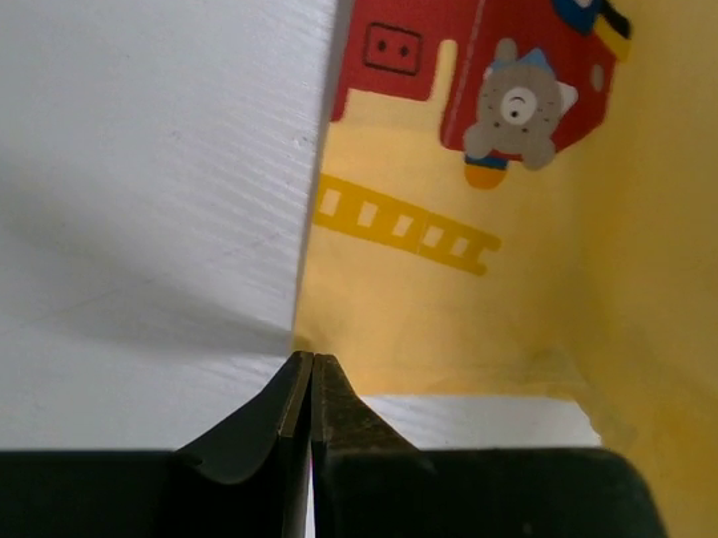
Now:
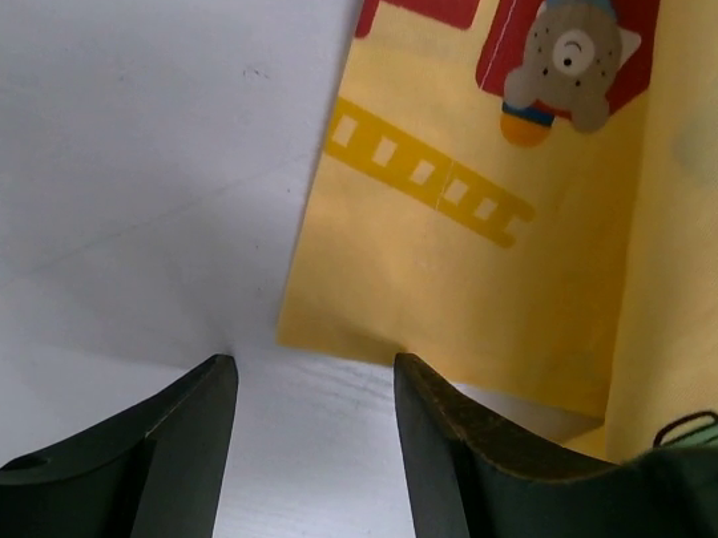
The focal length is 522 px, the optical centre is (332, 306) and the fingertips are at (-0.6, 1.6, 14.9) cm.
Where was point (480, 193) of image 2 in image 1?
[454, 234]
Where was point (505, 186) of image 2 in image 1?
[474, 224]
